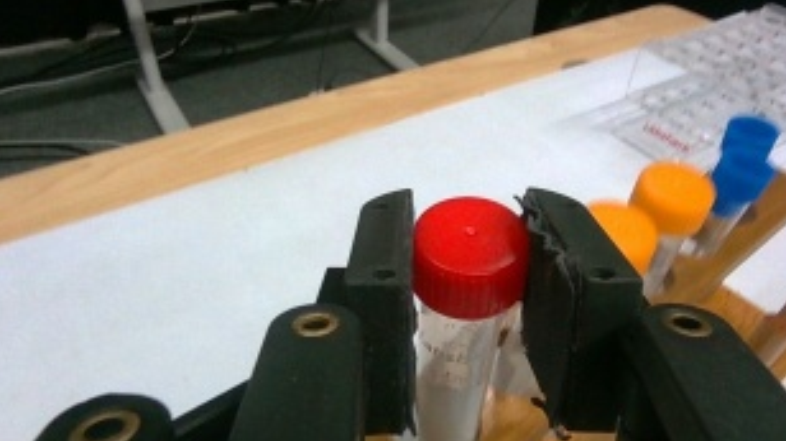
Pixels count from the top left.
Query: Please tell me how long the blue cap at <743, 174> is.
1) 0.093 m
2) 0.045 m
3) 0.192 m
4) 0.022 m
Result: 4
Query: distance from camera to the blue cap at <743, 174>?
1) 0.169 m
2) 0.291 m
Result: 1
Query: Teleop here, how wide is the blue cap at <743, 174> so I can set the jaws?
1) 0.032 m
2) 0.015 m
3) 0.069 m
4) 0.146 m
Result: 2
